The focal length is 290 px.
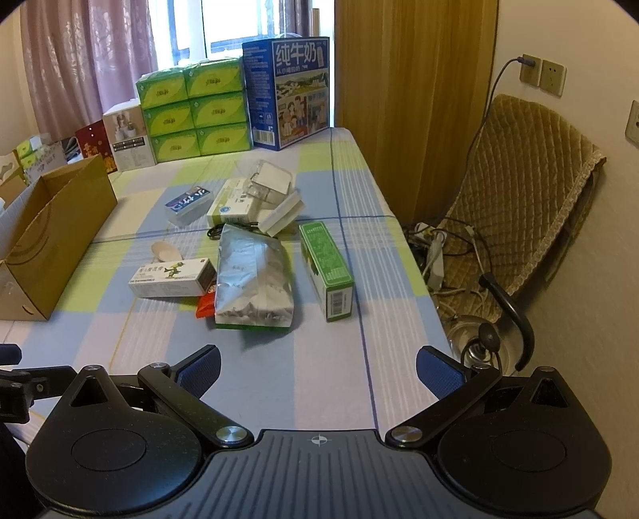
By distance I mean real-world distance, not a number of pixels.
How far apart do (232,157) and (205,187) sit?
0.145 metres

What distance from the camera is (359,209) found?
1.598 feet

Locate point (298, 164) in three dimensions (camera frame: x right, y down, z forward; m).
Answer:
(-0.043, -0.241, 0.614)

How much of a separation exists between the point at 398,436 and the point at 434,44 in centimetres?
92.5

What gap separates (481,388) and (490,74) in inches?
39.55

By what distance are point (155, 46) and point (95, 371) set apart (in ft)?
5.705

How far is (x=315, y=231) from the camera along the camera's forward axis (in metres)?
0.356

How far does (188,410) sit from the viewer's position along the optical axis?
0.209 ft

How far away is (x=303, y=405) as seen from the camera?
25.9 centimetres

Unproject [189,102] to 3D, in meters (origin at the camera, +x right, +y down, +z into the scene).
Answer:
(-0.300, -0.404, 0.565)

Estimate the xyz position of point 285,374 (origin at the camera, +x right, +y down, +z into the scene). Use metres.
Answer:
(-0.032, 0.098, 0.283)

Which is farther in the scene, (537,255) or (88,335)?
(537,255)

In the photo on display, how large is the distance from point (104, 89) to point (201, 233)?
5.131ft

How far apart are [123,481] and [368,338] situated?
0.291 meters

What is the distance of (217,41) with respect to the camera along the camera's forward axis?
4.099 ft

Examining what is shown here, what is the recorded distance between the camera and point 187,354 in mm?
297

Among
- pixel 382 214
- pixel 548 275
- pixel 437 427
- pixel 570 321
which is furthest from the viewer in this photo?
pixel 548 275

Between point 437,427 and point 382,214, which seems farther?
point 382,214

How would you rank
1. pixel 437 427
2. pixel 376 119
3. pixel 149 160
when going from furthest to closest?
pixel 376 119, pixel 149 160, pixel 437 427

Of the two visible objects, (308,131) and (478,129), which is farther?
(478,129)

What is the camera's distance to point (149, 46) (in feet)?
3.317

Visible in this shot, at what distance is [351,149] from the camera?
669 millimetres

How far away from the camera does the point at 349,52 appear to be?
2.050 ft
